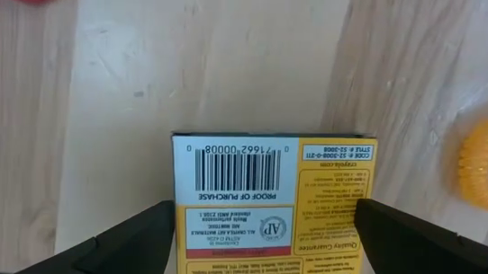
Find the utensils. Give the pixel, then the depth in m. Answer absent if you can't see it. absent
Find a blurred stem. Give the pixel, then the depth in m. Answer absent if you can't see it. absent
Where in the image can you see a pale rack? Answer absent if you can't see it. absent
